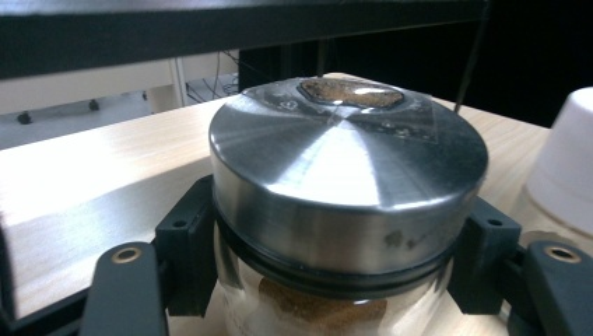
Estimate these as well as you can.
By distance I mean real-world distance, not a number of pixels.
Measured point to point, the point at [341, 149] and the point at [225, 136] are 3 cm apart.
The picture puts the point at [179, 179] at a depth of 32 cm.
Of the point at [17, 220] and the point at [494, 256], the one with the larger depth is the point at [17, 220].
